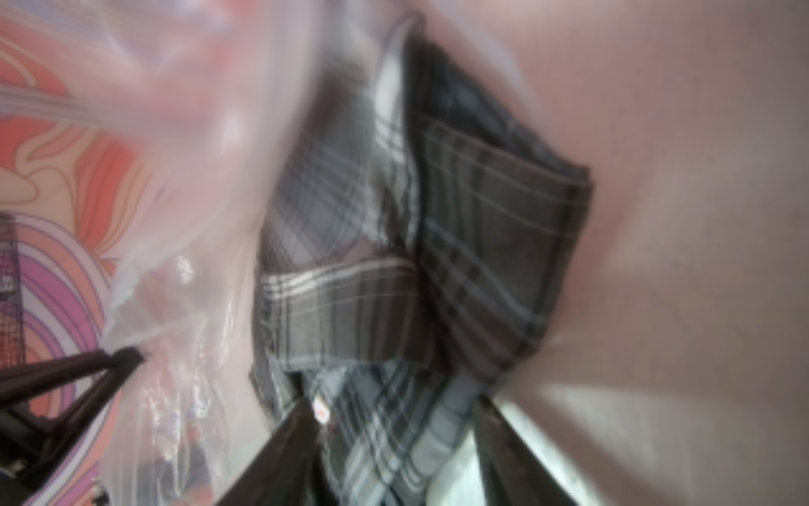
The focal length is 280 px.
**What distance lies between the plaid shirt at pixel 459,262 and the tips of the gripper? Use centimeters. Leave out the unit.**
5.4

